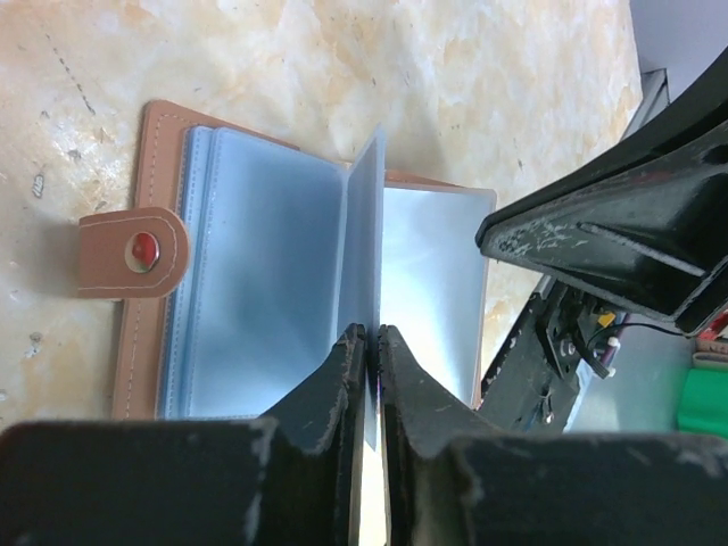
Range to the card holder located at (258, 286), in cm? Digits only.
17.4
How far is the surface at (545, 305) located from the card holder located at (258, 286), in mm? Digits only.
250
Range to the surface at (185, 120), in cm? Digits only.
16.1
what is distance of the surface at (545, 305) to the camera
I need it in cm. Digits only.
35.6
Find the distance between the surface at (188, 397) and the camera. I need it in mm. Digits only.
159
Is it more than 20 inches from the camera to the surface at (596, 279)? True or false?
false
